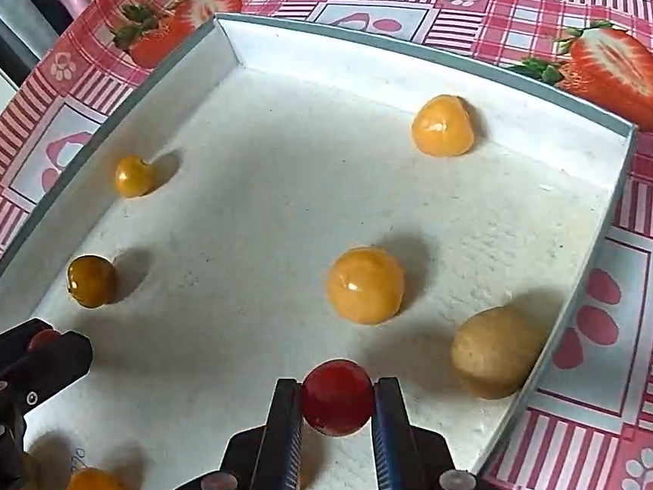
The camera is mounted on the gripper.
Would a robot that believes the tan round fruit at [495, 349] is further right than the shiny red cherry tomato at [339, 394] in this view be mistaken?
no

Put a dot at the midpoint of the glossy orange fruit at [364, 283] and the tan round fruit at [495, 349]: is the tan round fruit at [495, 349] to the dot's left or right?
right

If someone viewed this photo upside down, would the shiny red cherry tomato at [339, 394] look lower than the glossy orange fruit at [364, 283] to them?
no

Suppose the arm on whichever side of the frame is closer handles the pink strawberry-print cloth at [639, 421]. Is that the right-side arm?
yes

